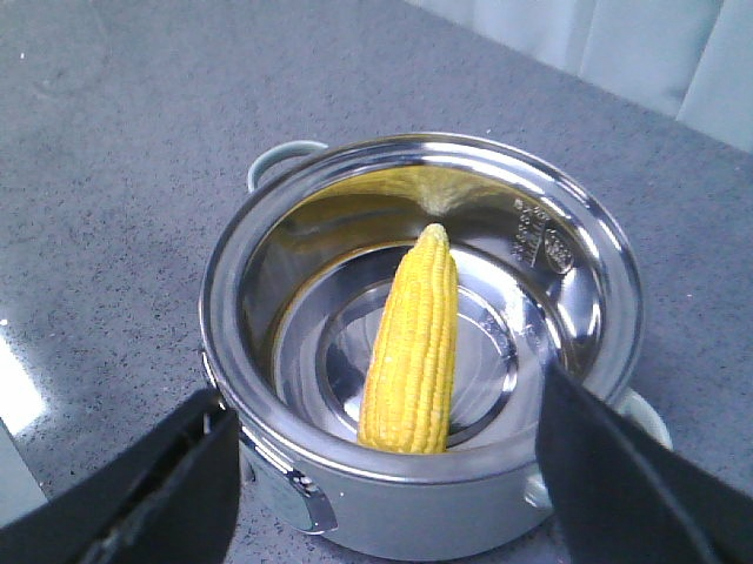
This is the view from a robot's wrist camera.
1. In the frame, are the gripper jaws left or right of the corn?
left
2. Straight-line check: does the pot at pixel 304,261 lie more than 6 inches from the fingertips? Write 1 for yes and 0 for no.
1
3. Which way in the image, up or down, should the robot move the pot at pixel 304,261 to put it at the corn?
down
